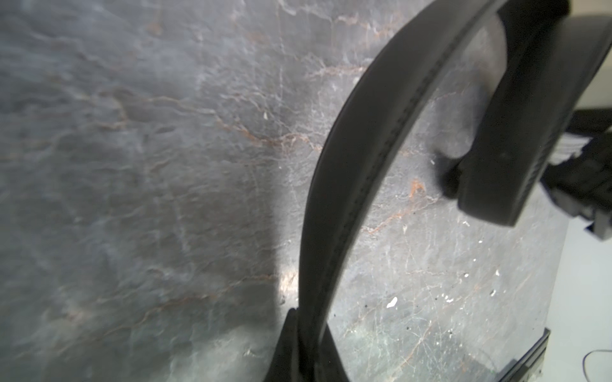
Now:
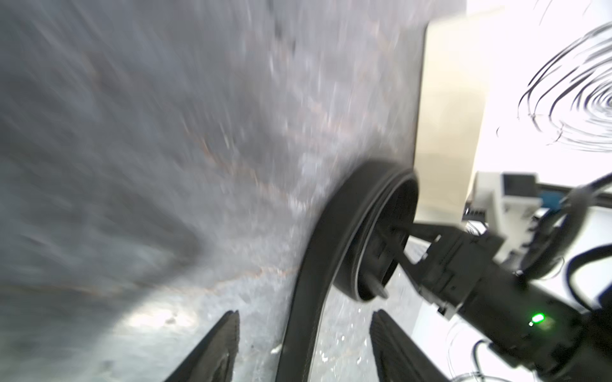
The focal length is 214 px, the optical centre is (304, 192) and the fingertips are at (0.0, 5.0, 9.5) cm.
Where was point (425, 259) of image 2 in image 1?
[576, 158]
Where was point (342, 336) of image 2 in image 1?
[464, 273]
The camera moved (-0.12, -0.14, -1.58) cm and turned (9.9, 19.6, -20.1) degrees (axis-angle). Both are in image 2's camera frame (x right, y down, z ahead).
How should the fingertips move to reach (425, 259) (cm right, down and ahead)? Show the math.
Match in image 1: (576, 158)
Lens distortion: small
With the camera's turn undone = (576, 158) rotated by (-9.9, -19.6, 20.1) degrees = (434, 259)
Disparity in x = 434 - 425 = 9 px, too small to triangulate
Depth by eye: about 19.8 cm
Right of the camera: about 11.3 cm
Down from the camera: about 5.8 cm
Offset = (right, down, depth) - fingertips = (11.3, 5.8, 19.8) - (0.0, 5.0, 9.5) = (11.3, 0.8, 10.3) cm
Is that point where the fingertips would close? no
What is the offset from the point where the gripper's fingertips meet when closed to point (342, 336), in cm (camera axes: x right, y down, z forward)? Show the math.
Match in image 1: (464, 273)
Lens distortion: small
With the camera's turn undone = (464, 273) rotated by (-9.9, -19.6, 20.1) degrees = (342, 338)
Disparity in y = 338 - 336 = 2 px, too small to triangulate
Depth by eye: about 26.4 cm
Right of the camera: about 4.7 cm
Down from the camera: about 16.6 cm
Offset = (right, down, depth) - fingertips = (4.7, 16.6, 26.4) - (0.0, 5.0, 9.5) = (4.7, 11.6, 16.9) cm
Is that point where the fingertips would close? no
